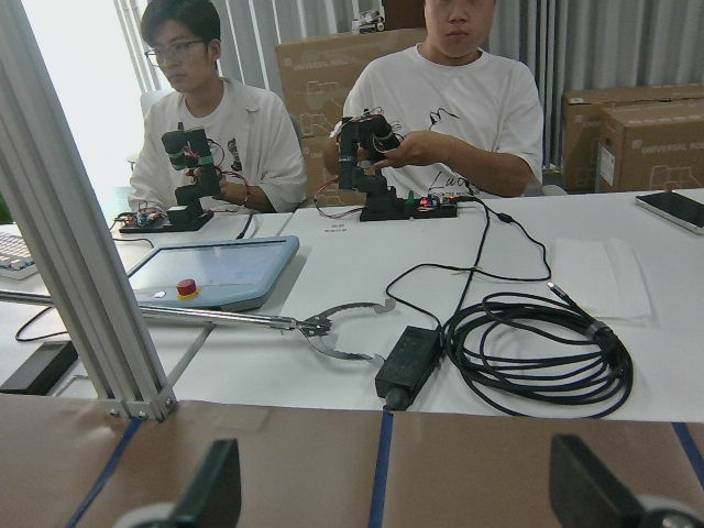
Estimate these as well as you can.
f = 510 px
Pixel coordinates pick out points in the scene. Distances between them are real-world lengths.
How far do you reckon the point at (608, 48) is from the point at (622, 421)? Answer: 9.9 ft
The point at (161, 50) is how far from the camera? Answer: 4.5 ft
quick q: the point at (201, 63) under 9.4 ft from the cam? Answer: Yes
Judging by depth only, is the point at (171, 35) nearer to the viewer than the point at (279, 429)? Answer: No
